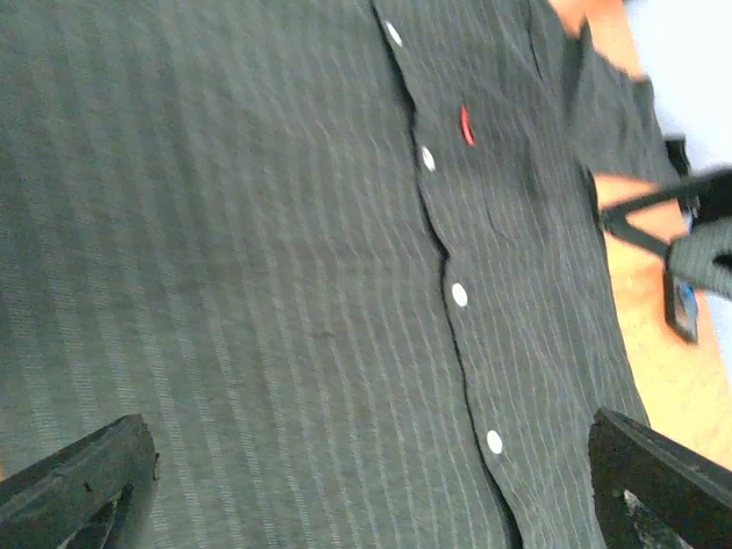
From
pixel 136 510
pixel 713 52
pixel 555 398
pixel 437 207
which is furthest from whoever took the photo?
pixel 713 52

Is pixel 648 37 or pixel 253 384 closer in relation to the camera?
pixel 253 384

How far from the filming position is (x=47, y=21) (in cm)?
15.5

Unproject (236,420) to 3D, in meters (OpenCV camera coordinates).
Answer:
(-0.049, 0.056, 0.172)

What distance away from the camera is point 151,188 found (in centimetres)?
16.8

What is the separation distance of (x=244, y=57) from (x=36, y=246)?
0.121 metres

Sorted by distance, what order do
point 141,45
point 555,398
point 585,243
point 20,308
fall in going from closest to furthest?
point 20,308 < point 141,45 < point 555,398 < point 585,243

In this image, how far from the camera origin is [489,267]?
302 mm

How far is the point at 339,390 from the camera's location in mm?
206

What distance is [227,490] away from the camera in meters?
0.164

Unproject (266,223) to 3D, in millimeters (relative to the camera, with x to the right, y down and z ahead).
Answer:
(-43, -22, 198)

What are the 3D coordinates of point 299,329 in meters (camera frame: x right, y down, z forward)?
(-0.029, 0.024, 0.198)

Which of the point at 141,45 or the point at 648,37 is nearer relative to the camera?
the point at 141,45

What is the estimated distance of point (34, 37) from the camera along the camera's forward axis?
0.498 feet

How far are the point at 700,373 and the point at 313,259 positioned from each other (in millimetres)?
559

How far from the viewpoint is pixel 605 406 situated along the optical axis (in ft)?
1.193

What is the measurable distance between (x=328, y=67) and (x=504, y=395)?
0.218 metres

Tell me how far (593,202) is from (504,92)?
0.138 metres

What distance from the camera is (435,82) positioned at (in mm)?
300

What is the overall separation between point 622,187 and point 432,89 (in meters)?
0.307

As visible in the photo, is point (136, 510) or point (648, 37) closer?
point (136, 510)

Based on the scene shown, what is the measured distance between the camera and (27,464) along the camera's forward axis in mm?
130

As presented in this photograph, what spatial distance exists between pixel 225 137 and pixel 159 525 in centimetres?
14.8
